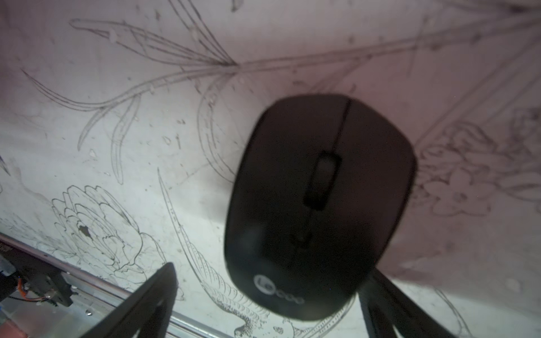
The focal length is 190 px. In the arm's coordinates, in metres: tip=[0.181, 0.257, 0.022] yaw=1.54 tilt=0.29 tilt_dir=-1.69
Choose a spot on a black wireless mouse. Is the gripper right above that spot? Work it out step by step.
Black wireless mouse: pixel (319, 204)
Spot straight below the gripper: (266, 274)
Offset right in the picture ≈ 0.020 m
Offset up in the picture ≈ 0.049 m
Picture right, in the arm's axes = (cos(yaw), sin(yaw)) = (cos(1.54), sin(1.54)) = (0.031, 1.000)
Picture up, in the arm's axes = (-sin(yaw), cos(yaw)) = (-1.000, 0.031)
Move = offset right × picture right + offset up × picture up = 0.020 × (0.031, 1.000) + 0.049 × (-1.000, 0.031) = (-0.048, 0.022) m
New position = tip + move = (0.181, 0.257) + (-0.048, 0.022) = (0.133, 0.279) m
Length of the move = √((-0.048)² + 0.022²) = 0.053 m
Lined up (within 0.02 m)? 0.053 ≥ 0.02, so no
